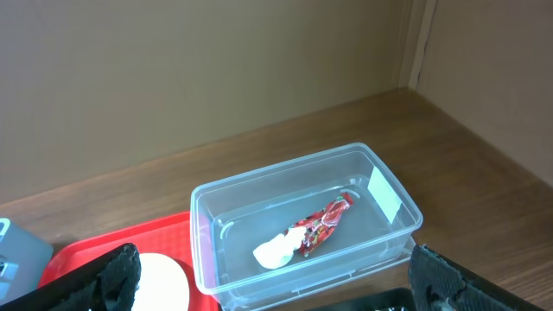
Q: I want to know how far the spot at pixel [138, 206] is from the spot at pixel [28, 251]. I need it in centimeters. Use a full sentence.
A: Taking depth into account, the spot at pixel [138, 206] and the spot at pixel [28, 251] are 18.7 cm apart.
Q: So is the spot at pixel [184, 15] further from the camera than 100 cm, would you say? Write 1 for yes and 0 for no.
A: 0
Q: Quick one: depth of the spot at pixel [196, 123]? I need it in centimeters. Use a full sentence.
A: The estimated depth of the spot at pixel [196, 123] from the camera is 67.5 cm.
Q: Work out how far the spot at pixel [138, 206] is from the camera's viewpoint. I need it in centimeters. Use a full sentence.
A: The spot at pixel [138, 206] sits 59.3 cm from the camera.
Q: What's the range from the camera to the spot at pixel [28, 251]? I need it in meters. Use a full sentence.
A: The estimated depth of the spot at pixel [28, 251] from the camera is 0.483 m.
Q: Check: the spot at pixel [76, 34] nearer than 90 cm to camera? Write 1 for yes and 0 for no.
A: 1
